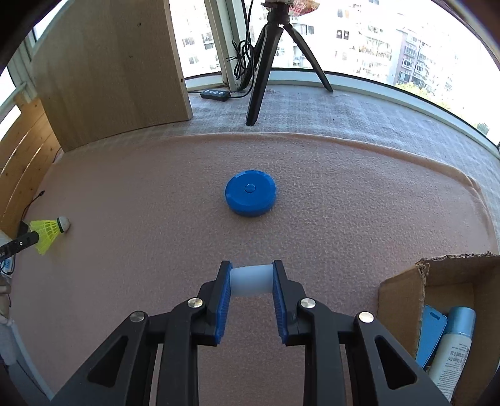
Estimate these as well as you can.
Operator: If I flick the cardboard box located at <403, 287> sideways toward whichever left-or-right border of the image is farthest, does it go left or right?
Robot: left
Operator: To get rid of the part of the cardboard box located at <403, 287> with a single half-width crop, which side should I cut away, left or right?
Robot: right
